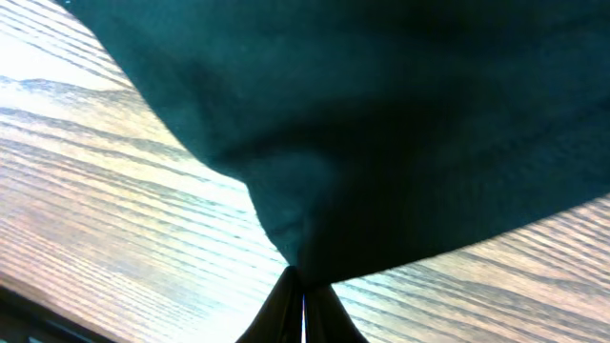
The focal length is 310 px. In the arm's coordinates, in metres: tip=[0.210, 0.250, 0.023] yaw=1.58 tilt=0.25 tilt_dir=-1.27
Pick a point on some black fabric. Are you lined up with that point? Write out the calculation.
Black fabric: pixel (403, 117)
Going straight down, the gripper lands at: (318, 230)
Offset right in the image ≈ 0.024 m
Offset up in the image ≈ 0.045 m
Image right, in the arm's axes = (cos(yaw), sin(yaw)) = (cos(1.58), sin(1.58)) = (-0.009, 1.000)
Image up, in the arm's axes = (-sin(yaw), cos(yaw)) = (-1.000, -0.009)
Move = offset right × image right + offset up × image up = 0.024 × (-0.009, 1.000) + 0.045 × (-1.000, -0.009) = (-0.045, 0.024) m
Goal = tip + move = (0.210, 0.250) + (-0.045, 0.024) = (0.165, 0.274) m
Distance to move = √((-0.045)² + 0.024²) = 0.051 m
Lined up (within 0.02 m)? 0.051 ≥ 0.02, so no
